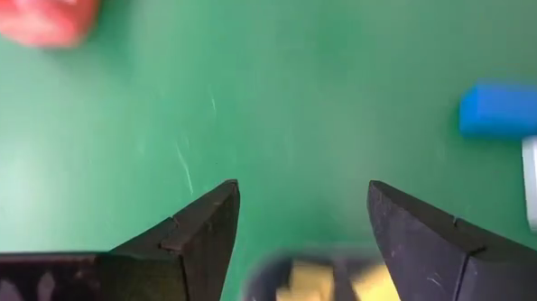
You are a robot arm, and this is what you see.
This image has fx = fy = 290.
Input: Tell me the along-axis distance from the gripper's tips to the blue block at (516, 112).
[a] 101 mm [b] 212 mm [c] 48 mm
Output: [a] 101 mm
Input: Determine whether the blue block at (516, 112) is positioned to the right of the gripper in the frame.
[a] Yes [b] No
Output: [a] Yes
